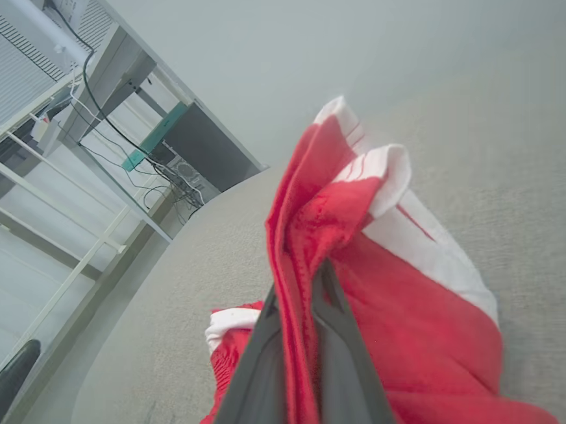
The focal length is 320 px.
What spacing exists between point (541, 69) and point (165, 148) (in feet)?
4.13

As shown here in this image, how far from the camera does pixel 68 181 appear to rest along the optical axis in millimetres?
1864

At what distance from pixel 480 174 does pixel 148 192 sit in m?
1.93

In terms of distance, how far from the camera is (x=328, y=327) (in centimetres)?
7.3

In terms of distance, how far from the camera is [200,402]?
0.28 m

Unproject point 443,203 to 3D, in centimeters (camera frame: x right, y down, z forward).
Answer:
(11.4, -0.6, 22.1)

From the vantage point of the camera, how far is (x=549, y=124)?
0.673ft

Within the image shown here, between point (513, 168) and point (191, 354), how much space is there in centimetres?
34.1

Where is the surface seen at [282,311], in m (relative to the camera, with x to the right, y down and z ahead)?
(0.000, 0.025, 0.079)

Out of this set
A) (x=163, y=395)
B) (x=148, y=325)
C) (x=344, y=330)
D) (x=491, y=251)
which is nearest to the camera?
(x=344, y=330)

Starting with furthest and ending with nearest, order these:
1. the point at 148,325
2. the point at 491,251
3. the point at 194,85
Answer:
the point at 194,85 → the point at 148,325 → the point at 491,251

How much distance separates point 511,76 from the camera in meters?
0.28

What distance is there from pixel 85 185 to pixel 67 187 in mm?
90

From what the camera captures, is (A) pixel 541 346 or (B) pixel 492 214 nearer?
(A) pixel 541 346

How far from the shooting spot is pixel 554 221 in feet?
0.52

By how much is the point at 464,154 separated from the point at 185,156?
4.086 feet

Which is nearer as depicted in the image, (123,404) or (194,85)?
(123,404)

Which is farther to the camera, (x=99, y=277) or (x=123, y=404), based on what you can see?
(x=99, y=277)

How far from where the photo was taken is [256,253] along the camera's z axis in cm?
39.3

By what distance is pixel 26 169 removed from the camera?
1778 millimetres

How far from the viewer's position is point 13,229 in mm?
1723

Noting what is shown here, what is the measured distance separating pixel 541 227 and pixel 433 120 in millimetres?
178

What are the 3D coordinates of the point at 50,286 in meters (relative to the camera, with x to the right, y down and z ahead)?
(-1.302, 0.419, 1.806)
